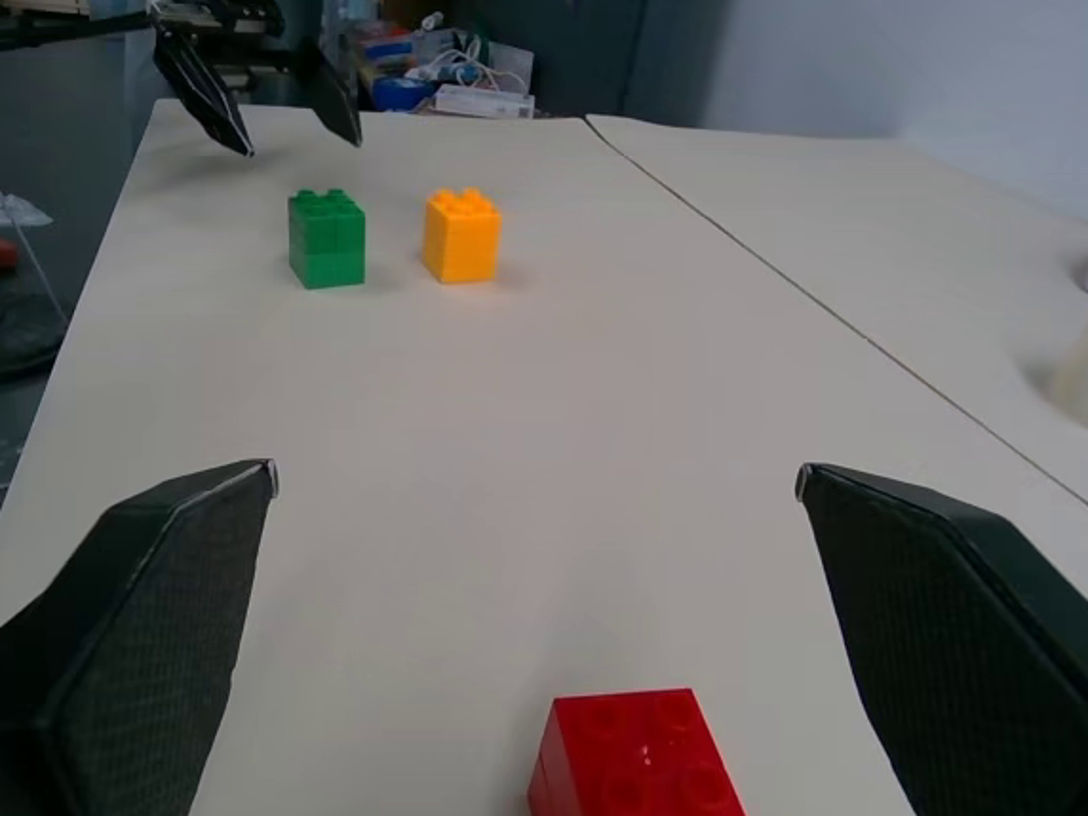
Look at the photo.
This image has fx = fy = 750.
Along the camera's depth axis, the small green studded plastic cube near (326,221) relative to the red cube near (630,796) is farther.
Measured against the small green studded plastic cube near (326,221), the red cube near (630,796) falls to the right in the image.
For the red cube near (630,796) versus the small green studded plastic cube near (326,221) in the camera frame, the vertical direction is down.
